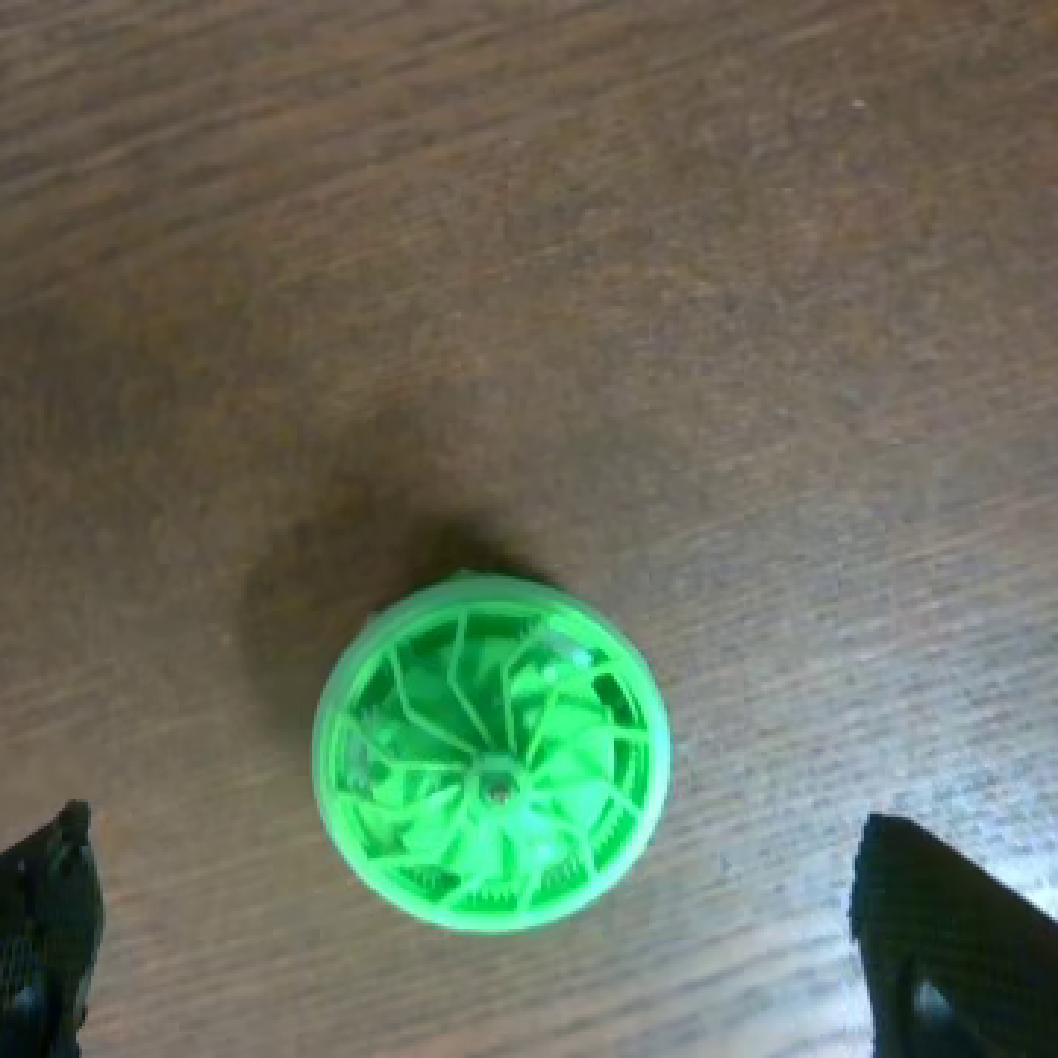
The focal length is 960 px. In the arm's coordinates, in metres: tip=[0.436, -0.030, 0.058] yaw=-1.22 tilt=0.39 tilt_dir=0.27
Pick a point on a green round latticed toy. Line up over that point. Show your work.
Green round latticed toy: at (492, 747)
Going straight down, the gripper lands at: (444, 767)
Gap right in the image ≈ 0.006 m
Gap up in the image ≈ 0.002 m
Image right, in the arm's axes = (cos(yaw), sin(yaw)) = (cos(-1.22), sin(-1.22)) = (0.344, -0.939)
Image up, in the arm's axes = (-sin(yaw), cos(yaw)) = (0.939, 0.344)
Move = gap right × image right + gap up × image up = 0.006 × (0.344, -0.939) + 0.002 × (0.939, 0.344) = (0.004, -0.005) m
Goal = tip + move = (0.436, -0.030) + (0.004, -0.005) = (0.440, -0.035) m
Distance to move = √(0.004² + (-0.005)²) = 0.006 m
Lined up to begin with (within 0.02 m)? 0.006 < 0.02, so yes
